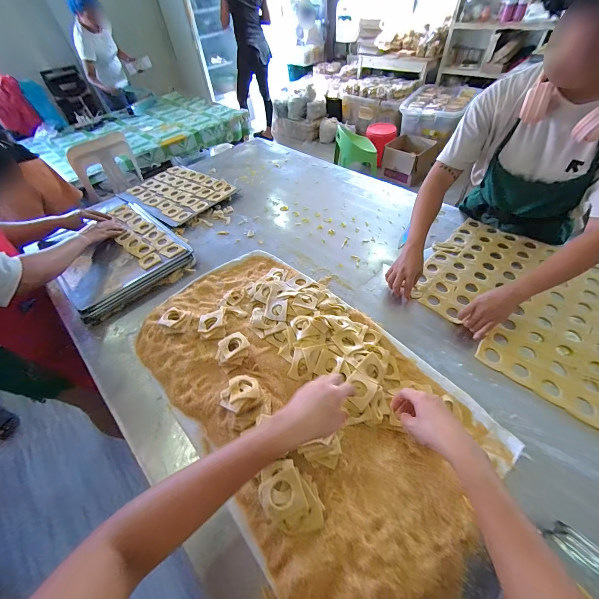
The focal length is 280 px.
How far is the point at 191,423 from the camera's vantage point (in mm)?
554

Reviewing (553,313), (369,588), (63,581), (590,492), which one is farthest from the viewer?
(553,313)

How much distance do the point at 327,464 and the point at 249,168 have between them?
1.218 m

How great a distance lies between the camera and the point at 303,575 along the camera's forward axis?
39.0cm

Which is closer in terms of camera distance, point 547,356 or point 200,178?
point 547,356

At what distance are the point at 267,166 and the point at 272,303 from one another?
0.862m

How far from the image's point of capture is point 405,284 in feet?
2.348

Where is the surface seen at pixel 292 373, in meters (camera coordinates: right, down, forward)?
(-0.015, 0.160, 0.593)

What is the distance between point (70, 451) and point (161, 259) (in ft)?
4.326

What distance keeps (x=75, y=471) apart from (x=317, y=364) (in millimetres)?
1604

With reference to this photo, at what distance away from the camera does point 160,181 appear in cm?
126.1

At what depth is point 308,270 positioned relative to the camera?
0.835 m

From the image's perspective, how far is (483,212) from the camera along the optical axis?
918 millimetres

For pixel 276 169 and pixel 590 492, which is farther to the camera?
pixel 276 169

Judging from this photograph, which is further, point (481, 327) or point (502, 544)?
point (481, 327)

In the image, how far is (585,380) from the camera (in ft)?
1.880

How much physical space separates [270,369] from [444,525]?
393 mm

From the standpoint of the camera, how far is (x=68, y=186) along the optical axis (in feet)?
5.632

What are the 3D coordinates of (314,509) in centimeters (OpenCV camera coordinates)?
(2.4, 32.7, 42.9)

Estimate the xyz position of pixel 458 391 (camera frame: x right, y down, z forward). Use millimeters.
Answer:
(322, 187, 558)

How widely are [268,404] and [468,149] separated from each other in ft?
2.678

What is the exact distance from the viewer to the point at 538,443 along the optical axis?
0.503 m

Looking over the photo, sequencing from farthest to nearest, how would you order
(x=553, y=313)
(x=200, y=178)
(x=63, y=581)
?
(x=200, y=178) → (x=553, y=313) → (x=63, y=581)
